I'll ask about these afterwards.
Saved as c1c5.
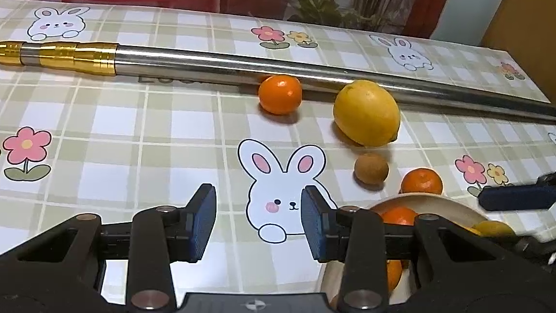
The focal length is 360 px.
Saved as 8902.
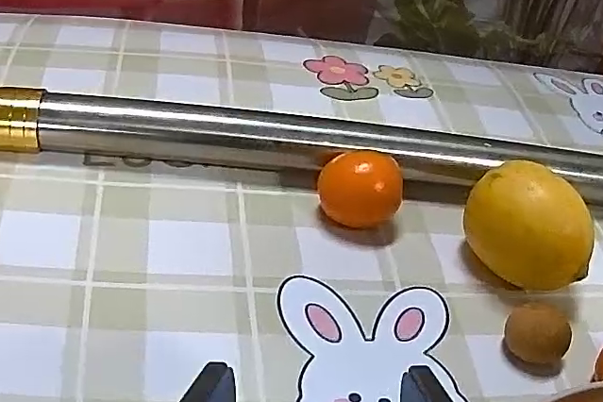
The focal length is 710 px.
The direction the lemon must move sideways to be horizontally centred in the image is left.
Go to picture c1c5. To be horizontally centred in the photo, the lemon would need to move left.
